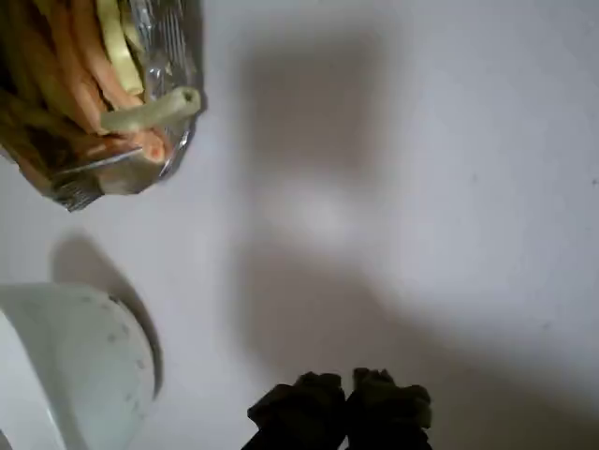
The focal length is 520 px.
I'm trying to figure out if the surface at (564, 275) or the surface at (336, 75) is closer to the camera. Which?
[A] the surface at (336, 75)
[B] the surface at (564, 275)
B
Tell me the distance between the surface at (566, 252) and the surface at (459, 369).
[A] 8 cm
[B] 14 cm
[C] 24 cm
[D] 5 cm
D
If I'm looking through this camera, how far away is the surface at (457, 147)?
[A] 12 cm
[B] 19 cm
A
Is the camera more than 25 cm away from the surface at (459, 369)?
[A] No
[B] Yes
A
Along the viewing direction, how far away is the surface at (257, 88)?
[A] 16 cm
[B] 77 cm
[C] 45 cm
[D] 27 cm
A
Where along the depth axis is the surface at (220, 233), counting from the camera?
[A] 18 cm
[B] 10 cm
A
